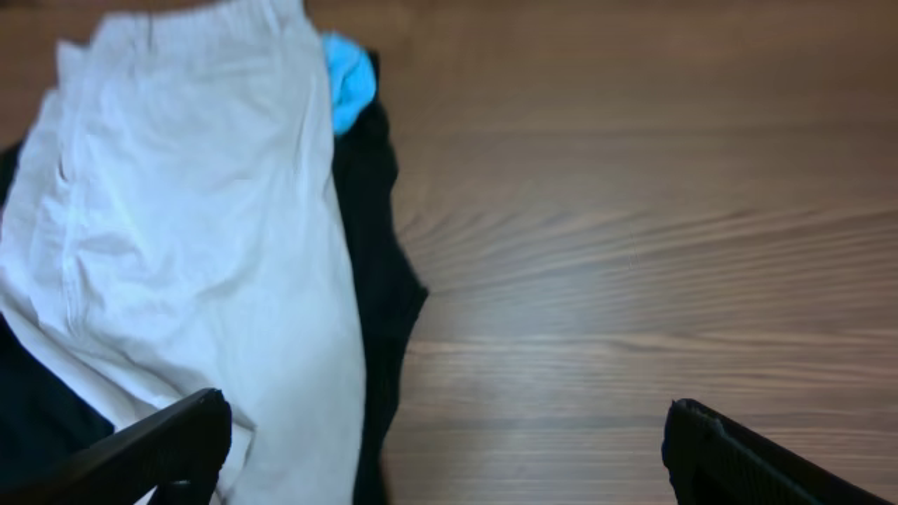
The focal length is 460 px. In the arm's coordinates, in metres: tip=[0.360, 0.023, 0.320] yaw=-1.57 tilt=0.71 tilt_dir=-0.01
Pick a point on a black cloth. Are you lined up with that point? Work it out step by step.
Black cloth: pixel (51, 425)
Where the gripper would land if lowered straight down: (444, 383)
Error right in the picture ~ -0.325 m
Error up in the picture ~ -0.037 m
Picture right, in the arm's axes = (cos(yaw), sin(yaw)) = (cos(-1.57), sin(-1.57)) = (0.001, -1.000)
Picture up, in the arm's axes = (-sin(yaw), cos(yaw)) = (1.000, 0.001)
Move = error right * picture right + error up * picture up = -0.325 * (0.001, -1.000) + (-0.037) * (1.000, 0.001) = (-0.037, 0.325) m
Goal = tip + move = (0.360, 0.023) + (-0.037, 0.325) = (0.323, 0.348) m
Distance to move = sqrt((-0.037)**2 + 0.325**2) = 0.327 m
Lined up (within 0.02 m)? 0.327 >= 0.02, so no
